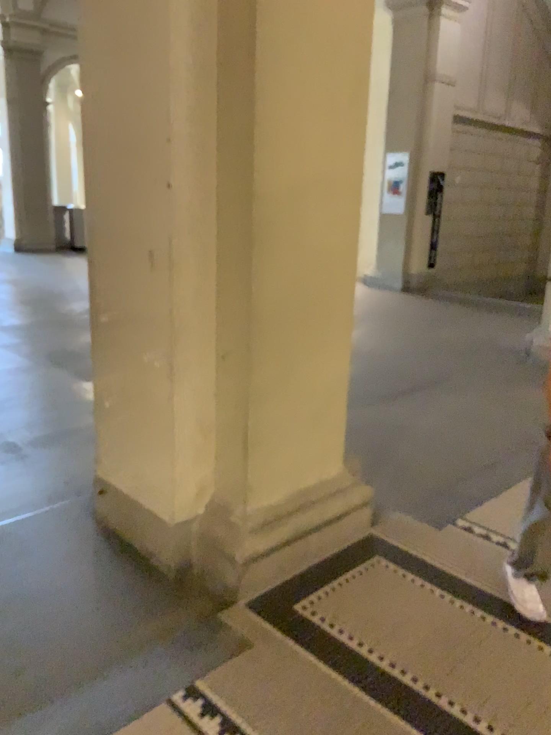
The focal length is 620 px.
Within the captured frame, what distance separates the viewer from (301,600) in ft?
7.12

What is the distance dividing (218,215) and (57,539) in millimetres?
1463

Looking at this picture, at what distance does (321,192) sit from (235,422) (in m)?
0.85

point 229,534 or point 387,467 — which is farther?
point 387,467

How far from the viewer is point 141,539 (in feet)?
7.92

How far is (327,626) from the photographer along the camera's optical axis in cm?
204

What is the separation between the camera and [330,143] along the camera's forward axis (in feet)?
6.98

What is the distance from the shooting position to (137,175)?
205 cm

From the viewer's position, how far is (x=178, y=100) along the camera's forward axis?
6.17ft

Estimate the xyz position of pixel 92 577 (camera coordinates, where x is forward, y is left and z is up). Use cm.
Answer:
(229, 68, -78)

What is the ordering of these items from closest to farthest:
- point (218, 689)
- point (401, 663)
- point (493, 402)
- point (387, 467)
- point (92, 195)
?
point (218, 689), point (401, 663), point (92, 195), point (387, 467), point (493, 402)

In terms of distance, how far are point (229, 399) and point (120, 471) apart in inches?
24.7

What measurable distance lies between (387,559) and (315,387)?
0.74 m

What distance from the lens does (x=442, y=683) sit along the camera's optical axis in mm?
1814

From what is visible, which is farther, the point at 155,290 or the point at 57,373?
the point at 57,373

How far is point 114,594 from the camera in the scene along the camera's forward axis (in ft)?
7.19

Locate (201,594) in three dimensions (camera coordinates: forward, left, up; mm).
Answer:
(2199, 268, -810)

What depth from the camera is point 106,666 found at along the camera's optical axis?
1.85m

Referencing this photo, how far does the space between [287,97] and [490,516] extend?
1.91 metres

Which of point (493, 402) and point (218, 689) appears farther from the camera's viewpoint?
point (493, 402)

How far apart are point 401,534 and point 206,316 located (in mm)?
1259

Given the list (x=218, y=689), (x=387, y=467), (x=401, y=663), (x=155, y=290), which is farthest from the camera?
(x=387, y=467)

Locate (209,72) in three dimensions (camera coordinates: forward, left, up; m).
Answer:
(1.95, 0.21, 0.92)
